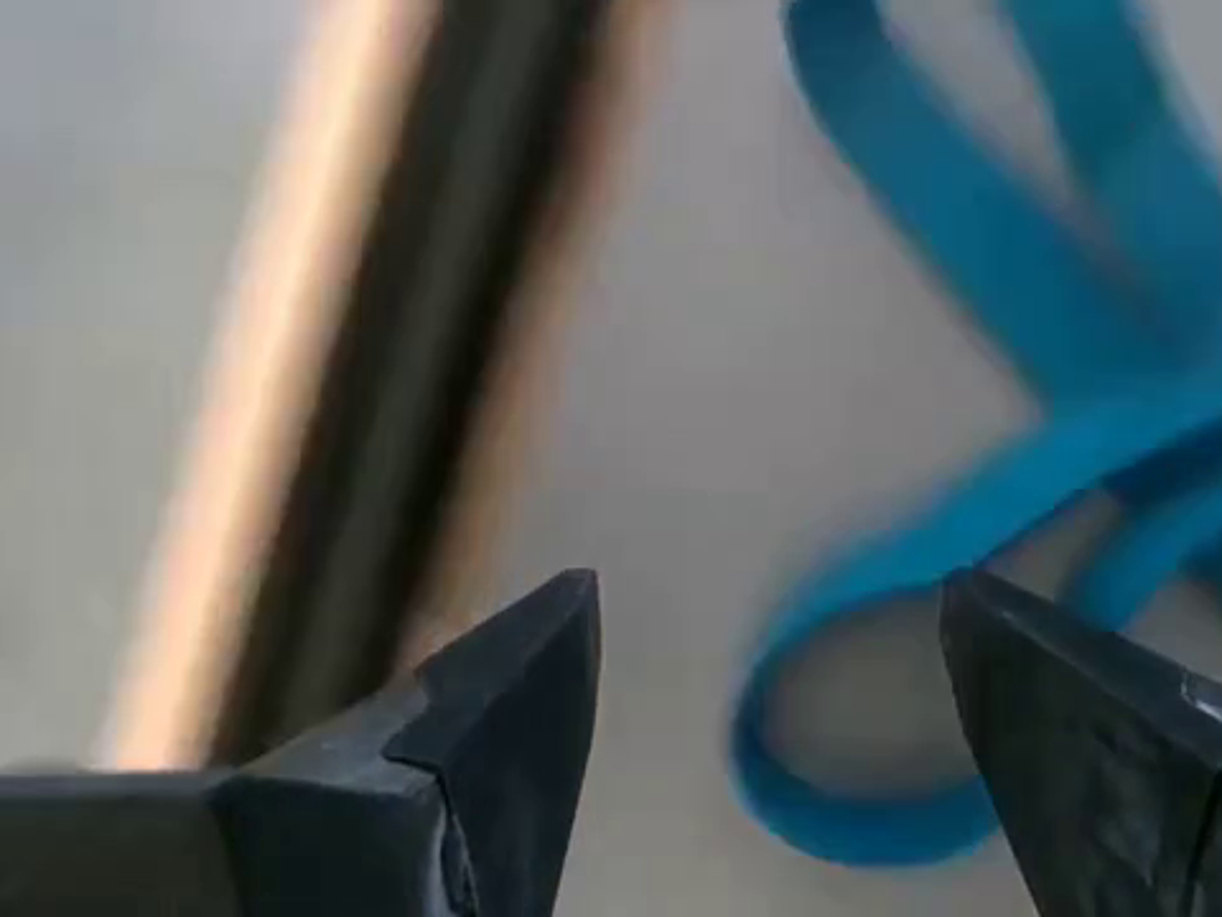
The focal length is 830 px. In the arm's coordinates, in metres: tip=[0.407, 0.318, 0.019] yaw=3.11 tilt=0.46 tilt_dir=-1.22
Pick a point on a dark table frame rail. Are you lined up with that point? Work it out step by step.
Dark table frame rail: pixel (383, 332)
Going straight down, the gripper lands at: (780, 603)
Error right in the picture ≈ -0.053 m
Error up in the picture ≈ 0.038 m
Picture right, in the arm's axes = (cos(yaw), sin(yaw)) = (cos(3.11), sin(3.11)) = (-1.000, 0.032)
Picture up, in the arm's axes = (-sin(yaw), cos(yaw)) = (-0.032, -1.000)
Move = error right × picture right + error up × picture up = -0.053 × (-1.000, 0.032) + 0.038 × (-0.032, -1.000) = (0.052, -0.040) m
New position = tip + move = (0.407, 0.318) + (0.052, -0.040) = (0.459, 0.278) m
Distance to move = √(0.052² + (-0.040)²) = 0.066 m
Lined up (within 0.02 m)? 0.066 ≥ 0.02, so no
